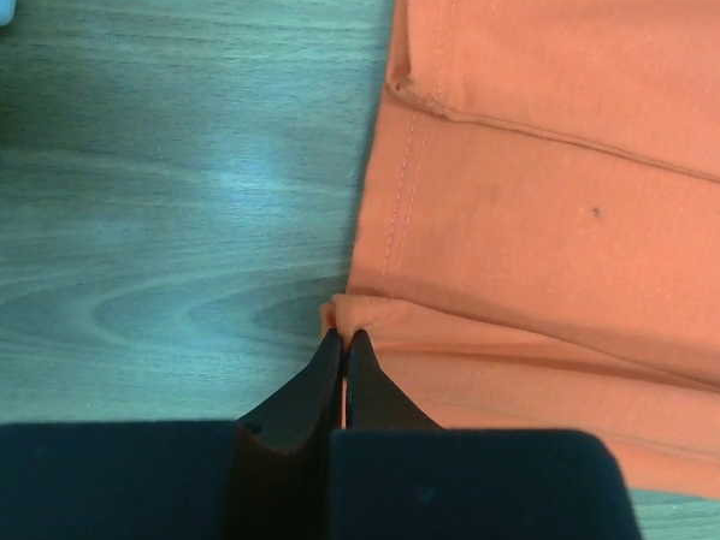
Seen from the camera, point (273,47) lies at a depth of 15.6 cm.
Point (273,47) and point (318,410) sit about 12.4 cm from each other.
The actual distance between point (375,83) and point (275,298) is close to 8.3 cm.
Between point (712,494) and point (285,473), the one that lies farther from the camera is point (712,494).
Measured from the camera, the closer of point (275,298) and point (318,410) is point (318,410).
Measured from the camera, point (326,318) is 17.3 cm away.
